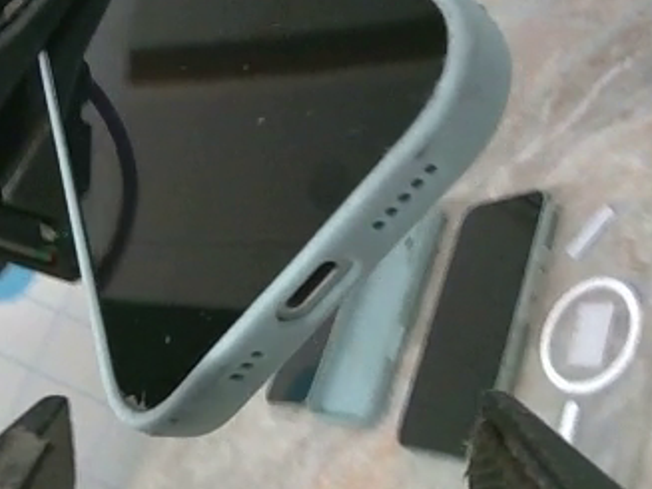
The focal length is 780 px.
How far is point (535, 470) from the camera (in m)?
0.073
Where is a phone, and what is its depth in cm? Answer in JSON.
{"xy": [475, 344], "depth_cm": 39.8}
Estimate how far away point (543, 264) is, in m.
0.397
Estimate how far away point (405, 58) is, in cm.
8.8
